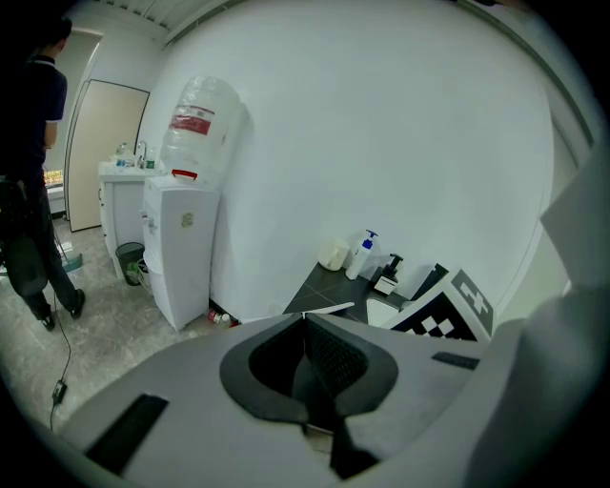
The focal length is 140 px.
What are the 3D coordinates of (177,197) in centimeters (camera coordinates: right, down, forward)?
(-48.1, -17.9, 43.6)

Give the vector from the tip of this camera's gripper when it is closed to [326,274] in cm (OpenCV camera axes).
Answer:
(6.6, 4.4, 33.3)

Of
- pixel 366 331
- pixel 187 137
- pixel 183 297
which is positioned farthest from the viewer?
pixel 183 297

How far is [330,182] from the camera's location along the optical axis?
18.93 inches

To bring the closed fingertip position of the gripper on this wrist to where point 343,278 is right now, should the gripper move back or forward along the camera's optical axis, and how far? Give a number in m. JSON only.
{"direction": "forward", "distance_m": 0.348}

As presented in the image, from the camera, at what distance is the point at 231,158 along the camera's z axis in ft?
1.907

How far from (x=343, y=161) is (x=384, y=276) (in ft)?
1.373

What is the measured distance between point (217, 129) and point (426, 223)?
0.892 m

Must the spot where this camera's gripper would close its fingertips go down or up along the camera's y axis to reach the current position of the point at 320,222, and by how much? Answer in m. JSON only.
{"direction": "up", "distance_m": 0.133}

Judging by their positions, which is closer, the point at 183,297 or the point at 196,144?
the point at 196,144

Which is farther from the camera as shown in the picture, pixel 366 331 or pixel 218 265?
pixel 218 265

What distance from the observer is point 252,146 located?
0.537 m

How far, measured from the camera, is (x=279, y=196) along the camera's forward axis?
551mm

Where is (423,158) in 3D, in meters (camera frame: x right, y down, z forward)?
(0.411, -0.291, 0.359)

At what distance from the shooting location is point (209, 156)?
1.669 feet

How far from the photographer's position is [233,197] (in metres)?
0.623

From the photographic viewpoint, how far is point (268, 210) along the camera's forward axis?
0.580m

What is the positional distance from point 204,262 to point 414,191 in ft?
3.374

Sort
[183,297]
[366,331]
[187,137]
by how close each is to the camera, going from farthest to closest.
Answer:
1. [183,297]
2. [187,137]
3. [366,331]

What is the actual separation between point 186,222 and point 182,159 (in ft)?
0.870

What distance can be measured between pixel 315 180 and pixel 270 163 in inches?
8.18

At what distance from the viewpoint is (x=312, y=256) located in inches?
22.26

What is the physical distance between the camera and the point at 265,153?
528mm

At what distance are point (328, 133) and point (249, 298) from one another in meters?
0.857

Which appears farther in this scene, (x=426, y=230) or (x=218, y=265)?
(x=218, y=265)

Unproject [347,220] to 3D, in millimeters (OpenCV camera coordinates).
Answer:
(158, -83, 493)

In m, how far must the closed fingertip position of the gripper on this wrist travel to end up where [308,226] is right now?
0.448
